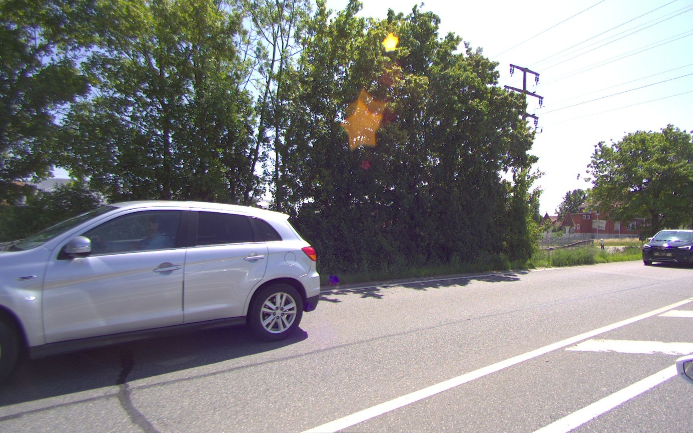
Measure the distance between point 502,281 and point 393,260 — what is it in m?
2.82

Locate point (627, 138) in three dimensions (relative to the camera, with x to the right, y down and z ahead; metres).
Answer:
(29.92, -8.34, 38.13)

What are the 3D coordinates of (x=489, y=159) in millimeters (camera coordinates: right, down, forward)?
(5703, -2333, 14439)

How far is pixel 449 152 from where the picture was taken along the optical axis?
14.3 m

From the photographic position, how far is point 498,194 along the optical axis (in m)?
15.6

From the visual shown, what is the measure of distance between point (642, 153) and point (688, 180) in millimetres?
4699

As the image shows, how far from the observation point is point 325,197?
11.2 metres

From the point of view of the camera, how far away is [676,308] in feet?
21.5

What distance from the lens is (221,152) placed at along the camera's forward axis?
8610mm

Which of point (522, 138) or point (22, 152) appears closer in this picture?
point (22, 152)

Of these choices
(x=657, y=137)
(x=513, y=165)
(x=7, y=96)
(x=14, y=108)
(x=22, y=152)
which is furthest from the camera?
(x=657, y=137)

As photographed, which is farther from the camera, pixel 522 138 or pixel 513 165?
pixel 513 165

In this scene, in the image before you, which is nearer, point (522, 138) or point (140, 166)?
point (140, 166)

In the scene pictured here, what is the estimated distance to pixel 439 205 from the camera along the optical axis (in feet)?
43.5

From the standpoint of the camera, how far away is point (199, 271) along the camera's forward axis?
3.67 metres

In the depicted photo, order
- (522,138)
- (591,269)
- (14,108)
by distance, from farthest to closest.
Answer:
(522,138)
(591,269)
(14,108)

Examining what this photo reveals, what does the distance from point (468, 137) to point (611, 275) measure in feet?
19.4

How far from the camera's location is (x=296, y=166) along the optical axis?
31.5 ft

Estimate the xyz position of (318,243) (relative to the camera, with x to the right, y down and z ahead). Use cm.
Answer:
(-40, 31, 462)

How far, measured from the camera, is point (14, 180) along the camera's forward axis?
25.7ft

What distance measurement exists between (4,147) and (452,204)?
12.8 metres

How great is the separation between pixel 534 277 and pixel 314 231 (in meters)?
7.81

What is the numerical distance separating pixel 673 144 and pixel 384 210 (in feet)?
135
